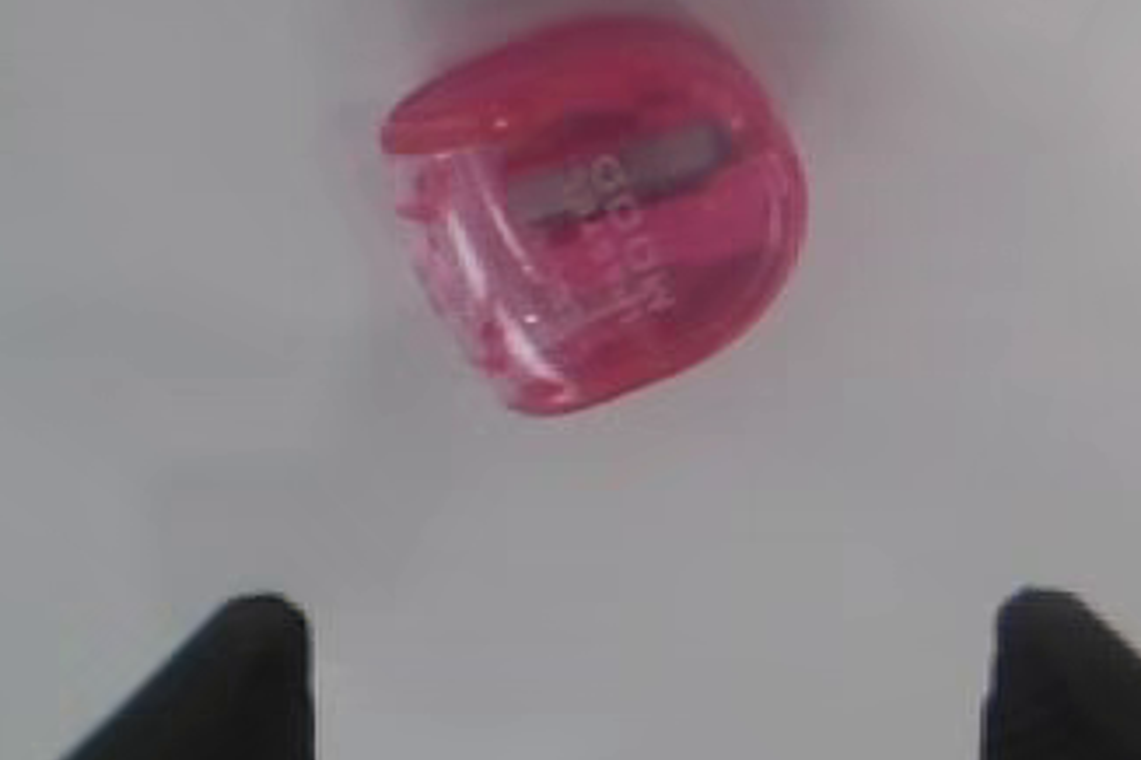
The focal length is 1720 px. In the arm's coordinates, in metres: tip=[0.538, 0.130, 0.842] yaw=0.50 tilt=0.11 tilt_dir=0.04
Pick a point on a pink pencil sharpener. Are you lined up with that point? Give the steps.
Pink pencil sharpener: at (600, 183)
Where the gripper would land: (591, 347)
Offset right in the picture: about 0.001 m
Offset up in the picture: about 0.017 m
Picture right, in the arm's axes = (cos(yaw), sin(yaw)) = (cos(0.50), sin(0.50)) = (0.878, 0.479)
Picture up, in the arm's axes = (-sin(yaw), cos(yaw)) = (-0.479, 0.878)
Move = offset right * picture right + offset up * picture up = 0.001 * (0.878, 0.479) + 0.017 * (-0.479, 0.878) = (-0.007, 0.015) m
Goal = tip + move = (0.538, 0.130) + (-0.007, 0.015) = (0.531, 0.145) m
Length of the move = sqrt((-0.007)^2 + 0.015^2) = 0.017 m
Lined up (within 0.02 m)? 0.017 < 0.02, so yes
